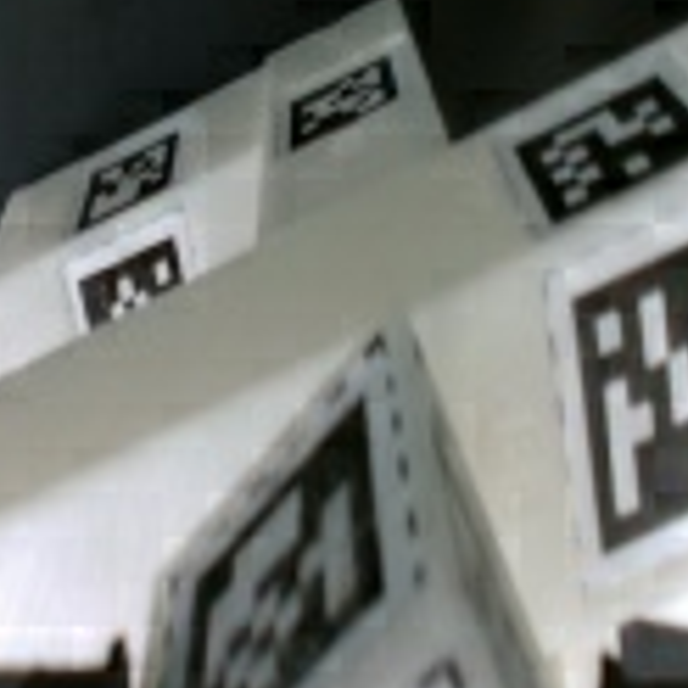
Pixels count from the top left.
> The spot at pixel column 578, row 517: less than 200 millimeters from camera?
yes
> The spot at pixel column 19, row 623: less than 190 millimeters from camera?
yes
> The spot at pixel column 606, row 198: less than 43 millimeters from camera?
no
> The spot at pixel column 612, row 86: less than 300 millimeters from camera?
yes
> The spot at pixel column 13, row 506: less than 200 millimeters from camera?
yes
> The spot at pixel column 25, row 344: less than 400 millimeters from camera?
yes
